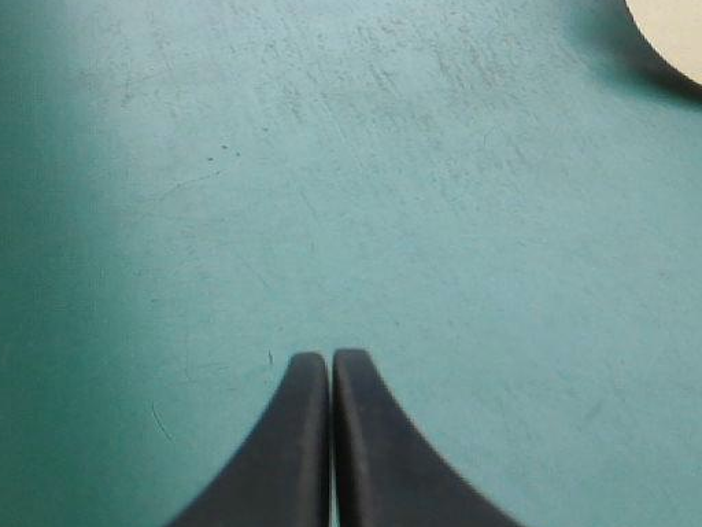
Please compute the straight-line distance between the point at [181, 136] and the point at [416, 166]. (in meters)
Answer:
About 0.14 m apart.
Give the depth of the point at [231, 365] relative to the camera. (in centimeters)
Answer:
The point at [231, 365] sits about 30 cm away.
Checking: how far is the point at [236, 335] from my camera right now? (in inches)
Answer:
It's roughly 12 in from the lens.
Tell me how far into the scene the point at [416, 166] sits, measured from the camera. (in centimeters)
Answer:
About 41 cm.
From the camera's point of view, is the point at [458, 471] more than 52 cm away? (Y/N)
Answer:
N
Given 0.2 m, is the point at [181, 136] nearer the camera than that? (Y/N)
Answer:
N
